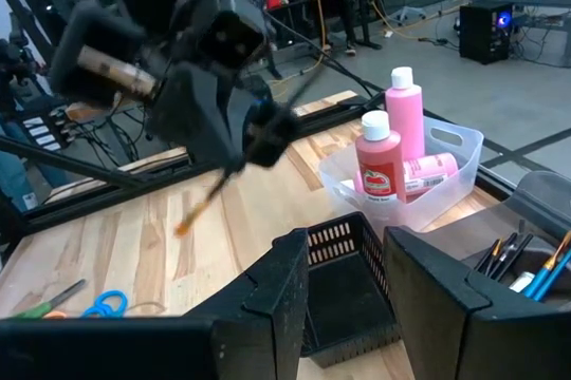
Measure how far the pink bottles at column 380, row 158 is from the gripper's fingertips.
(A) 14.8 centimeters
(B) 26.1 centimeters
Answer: (B) 26.1 centimeters
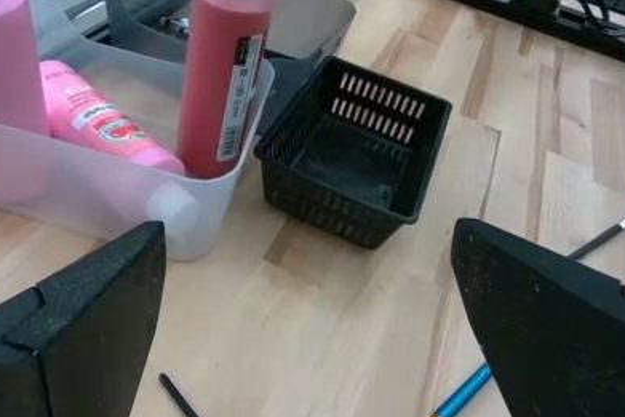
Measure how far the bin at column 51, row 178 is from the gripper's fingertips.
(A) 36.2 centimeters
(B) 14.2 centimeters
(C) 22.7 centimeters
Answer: (C) 22.7 centimeters
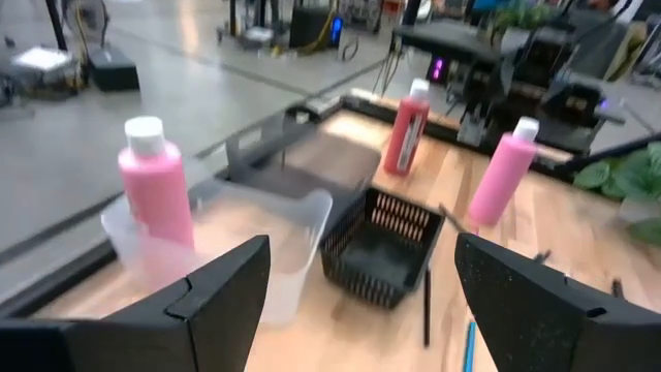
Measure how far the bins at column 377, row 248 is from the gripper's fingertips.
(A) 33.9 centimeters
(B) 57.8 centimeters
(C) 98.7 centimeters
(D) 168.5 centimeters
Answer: (A) 33.9 centimeters
